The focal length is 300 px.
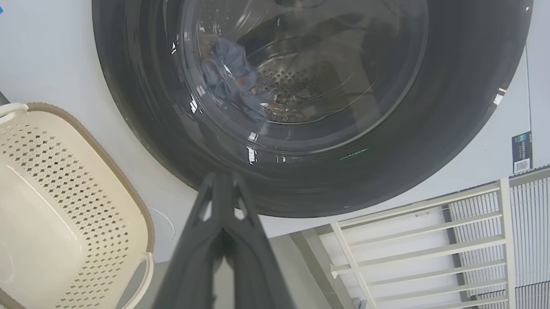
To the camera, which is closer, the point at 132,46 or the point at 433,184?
the point at 132,46

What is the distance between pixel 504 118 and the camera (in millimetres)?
420

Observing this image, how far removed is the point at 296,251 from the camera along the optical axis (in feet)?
5.537

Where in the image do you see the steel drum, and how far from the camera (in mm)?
(292, 91), 433 mm

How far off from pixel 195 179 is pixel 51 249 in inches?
11.00

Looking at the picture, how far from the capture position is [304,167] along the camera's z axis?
17.71 inches

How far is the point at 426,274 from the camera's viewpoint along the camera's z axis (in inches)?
72.69

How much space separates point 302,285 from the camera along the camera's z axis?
1.585 m

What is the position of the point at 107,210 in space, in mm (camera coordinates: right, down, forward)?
(-291, 99, 486)

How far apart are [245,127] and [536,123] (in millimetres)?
389

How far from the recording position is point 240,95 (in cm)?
44.2

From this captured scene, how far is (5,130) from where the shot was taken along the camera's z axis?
1.185 feet

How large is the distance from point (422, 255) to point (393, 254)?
149 millimetres

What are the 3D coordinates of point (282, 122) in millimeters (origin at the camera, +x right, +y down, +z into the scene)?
(12, -49, 456)

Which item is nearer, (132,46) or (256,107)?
(132,46)

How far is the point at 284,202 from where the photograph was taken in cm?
46.6

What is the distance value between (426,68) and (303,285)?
1464mm
